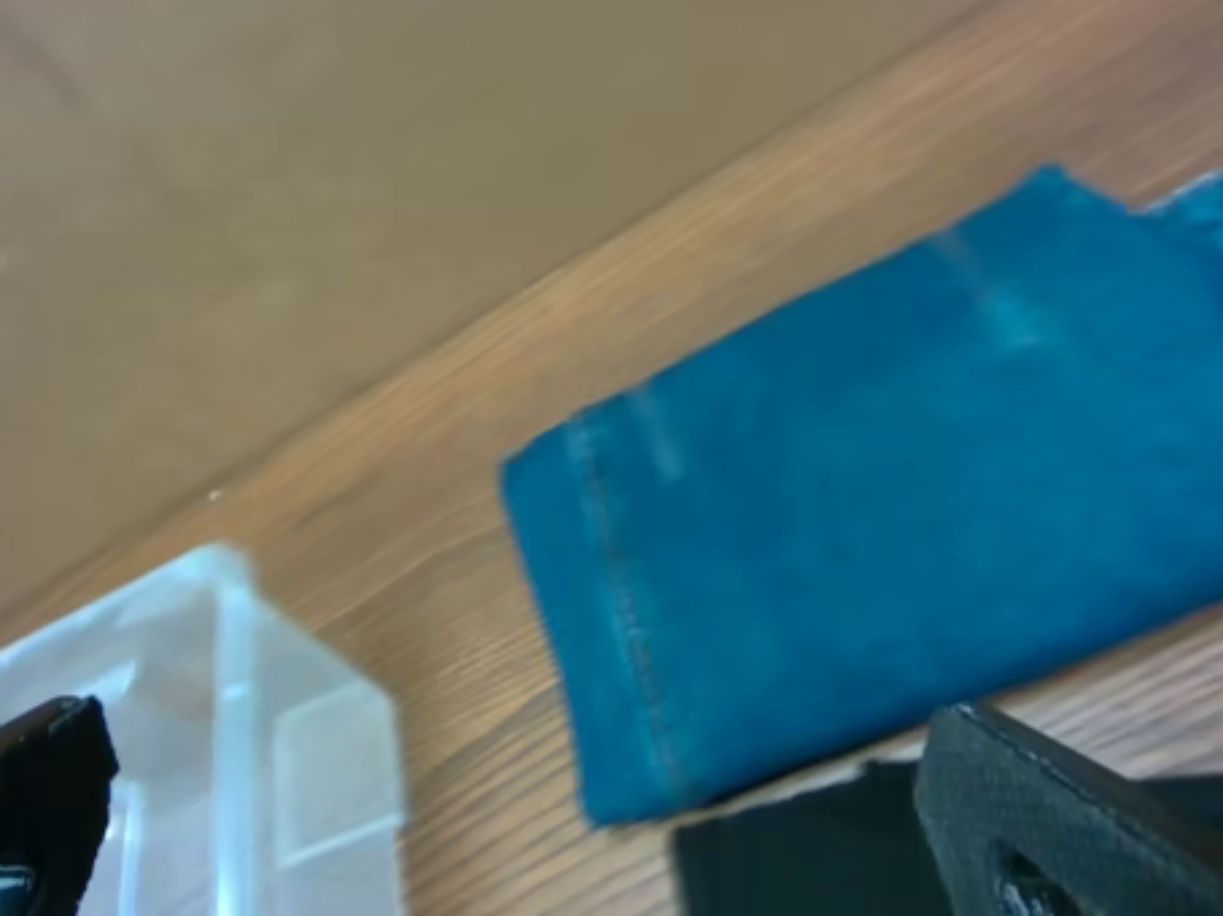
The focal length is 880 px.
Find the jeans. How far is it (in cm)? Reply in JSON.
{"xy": [1035, 440], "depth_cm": 30.6}
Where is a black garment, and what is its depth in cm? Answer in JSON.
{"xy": [820, 852], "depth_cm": 28.7}
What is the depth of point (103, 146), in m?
0.45
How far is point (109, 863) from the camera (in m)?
0.47
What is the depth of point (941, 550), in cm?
31.1
